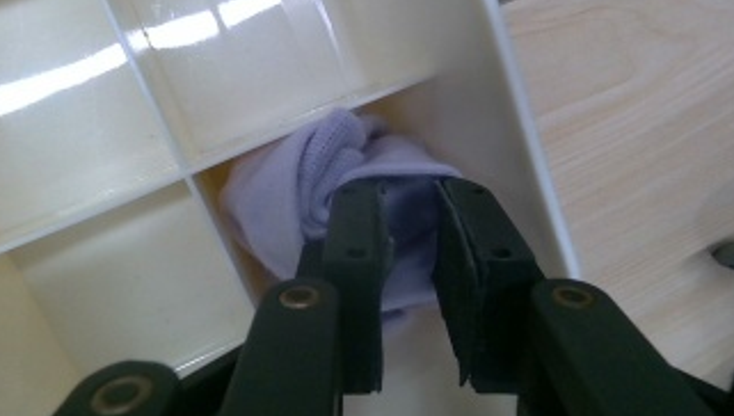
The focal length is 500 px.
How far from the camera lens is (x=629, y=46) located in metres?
0.183

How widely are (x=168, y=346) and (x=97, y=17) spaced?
97 mm

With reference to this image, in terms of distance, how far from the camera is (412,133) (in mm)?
129

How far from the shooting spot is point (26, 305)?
0.133 metres

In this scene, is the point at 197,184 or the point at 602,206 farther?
the point at 602,206

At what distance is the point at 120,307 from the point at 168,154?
47mm

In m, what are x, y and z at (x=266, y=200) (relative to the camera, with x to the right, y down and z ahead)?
(-0.018, -0.002, 0.090)

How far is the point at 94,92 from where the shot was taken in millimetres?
133

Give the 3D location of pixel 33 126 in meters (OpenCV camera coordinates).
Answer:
(-0.090, -0.022, 0.130)

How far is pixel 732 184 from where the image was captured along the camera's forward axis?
20.9cm

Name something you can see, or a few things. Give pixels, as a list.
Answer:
- small pale lilac knitted cloth [305,181]

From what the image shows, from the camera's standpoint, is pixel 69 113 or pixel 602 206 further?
pixel 602 206

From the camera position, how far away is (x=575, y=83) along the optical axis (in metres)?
0.179

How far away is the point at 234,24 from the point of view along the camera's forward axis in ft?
0.463

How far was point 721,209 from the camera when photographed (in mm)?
209

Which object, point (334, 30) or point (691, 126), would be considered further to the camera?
point (691, 126)

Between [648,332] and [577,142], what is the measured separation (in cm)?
8.8

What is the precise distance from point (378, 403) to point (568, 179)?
10.6 centimetres
